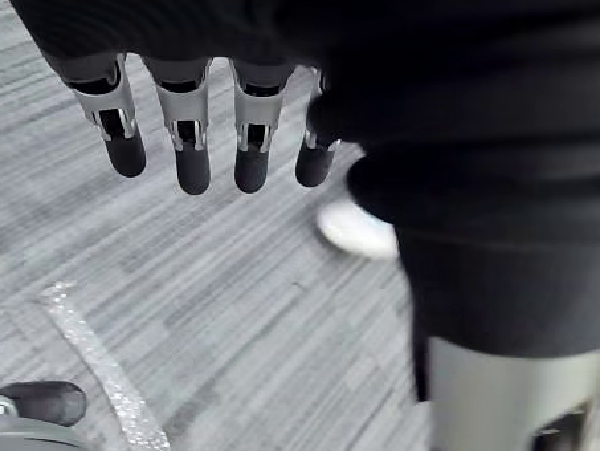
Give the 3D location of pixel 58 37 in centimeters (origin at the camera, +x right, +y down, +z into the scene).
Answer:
(-5.1, -4.0, 8.3)

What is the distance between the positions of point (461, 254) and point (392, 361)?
877 mm

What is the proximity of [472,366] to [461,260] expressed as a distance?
0.113 feet

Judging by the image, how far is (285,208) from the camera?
79.6 cm

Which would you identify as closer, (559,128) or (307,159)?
(559,128)

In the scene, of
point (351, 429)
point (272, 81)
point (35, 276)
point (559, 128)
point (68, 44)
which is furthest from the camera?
point (351, 429)

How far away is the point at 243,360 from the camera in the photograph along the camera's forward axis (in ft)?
2.166

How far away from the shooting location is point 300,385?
0.716 meters

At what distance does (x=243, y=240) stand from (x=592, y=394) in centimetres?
64.4

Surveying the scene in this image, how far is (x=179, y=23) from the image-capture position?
0.245 feet

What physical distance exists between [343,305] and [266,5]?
800 mm

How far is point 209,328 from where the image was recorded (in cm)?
64.0

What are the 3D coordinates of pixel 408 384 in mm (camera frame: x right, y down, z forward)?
(238, 351, 898)

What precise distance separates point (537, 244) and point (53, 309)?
23.63 inches

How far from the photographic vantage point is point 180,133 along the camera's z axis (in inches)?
6.16

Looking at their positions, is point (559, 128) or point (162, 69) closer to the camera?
point (559, 128)

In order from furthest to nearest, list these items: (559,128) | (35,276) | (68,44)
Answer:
(35,276) > (68,44) > (559,128)

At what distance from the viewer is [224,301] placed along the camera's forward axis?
0.667 meters

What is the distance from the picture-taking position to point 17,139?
561 mm

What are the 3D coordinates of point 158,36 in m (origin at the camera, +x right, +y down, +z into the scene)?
(-0.028, -0.037, 0.079)

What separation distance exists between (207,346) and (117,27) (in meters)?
0.612

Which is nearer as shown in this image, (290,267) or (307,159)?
(307,159)

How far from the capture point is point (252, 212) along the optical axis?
744mm
